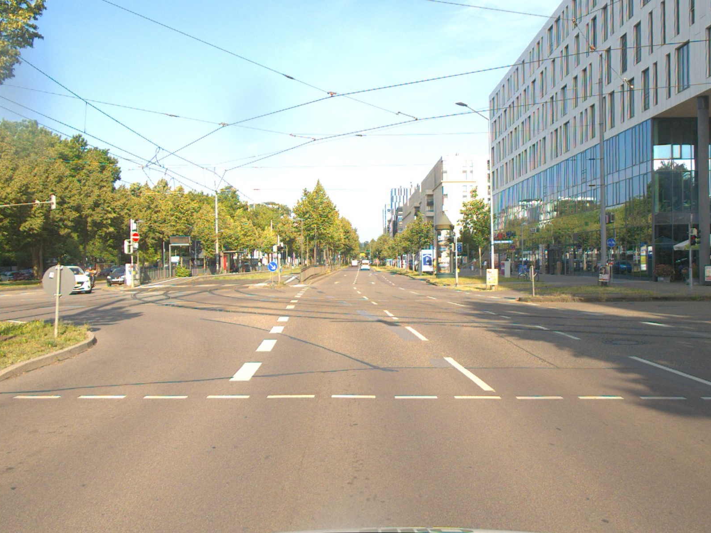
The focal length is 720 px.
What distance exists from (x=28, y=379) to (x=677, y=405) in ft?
25.5

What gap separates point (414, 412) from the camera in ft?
23.7

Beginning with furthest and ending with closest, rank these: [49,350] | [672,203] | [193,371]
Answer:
[672,203] → [49,350] → [193,371]

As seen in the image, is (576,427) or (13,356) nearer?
(576,427)

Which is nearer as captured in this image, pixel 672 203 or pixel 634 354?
pixel 634 354

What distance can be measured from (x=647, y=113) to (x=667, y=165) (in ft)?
12.2

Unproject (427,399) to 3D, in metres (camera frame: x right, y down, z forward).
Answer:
(0.79, 1.39, 7.83)

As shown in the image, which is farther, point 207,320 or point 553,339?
point 207,320

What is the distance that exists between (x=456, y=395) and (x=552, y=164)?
226ft

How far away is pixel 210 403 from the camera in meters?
7.63

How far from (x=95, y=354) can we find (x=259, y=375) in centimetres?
368

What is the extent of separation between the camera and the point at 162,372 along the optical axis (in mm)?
9749

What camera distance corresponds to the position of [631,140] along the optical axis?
51982 mm

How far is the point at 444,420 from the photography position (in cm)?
680

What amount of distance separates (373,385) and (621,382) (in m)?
3.12

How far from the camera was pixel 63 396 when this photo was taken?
8.19 meters

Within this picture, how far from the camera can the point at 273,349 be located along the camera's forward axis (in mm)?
12108

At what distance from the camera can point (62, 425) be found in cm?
671

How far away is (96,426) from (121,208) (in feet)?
250

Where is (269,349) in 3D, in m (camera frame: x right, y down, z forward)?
(-1.45, 1.33, 12.12)

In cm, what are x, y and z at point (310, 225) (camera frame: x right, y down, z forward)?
(-401, -352, 6488)

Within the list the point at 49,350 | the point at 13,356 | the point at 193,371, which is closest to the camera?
the point at 193,371

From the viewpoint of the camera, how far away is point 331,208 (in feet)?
248
